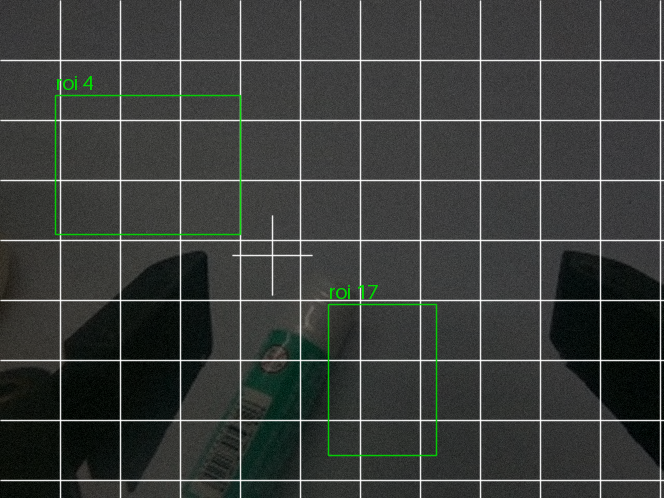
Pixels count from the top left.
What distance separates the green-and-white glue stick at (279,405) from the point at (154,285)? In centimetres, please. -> ~7.5 cm
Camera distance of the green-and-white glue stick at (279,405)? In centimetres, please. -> ~14.1 cm
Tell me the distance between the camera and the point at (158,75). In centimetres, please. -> ~30.9 cm
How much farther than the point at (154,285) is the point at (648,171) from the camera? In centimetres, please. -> ~12.6 cm
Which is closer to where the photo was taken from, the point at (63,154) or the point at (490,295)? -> the point at (490,295)
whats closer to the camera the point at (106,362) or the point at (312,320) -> the point at (106,362)
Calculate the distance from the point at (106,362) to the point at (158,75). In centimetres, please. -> ~29.3 cm
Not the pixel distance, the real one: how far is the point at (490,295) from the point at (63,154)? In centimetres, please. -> ~25.1 cm
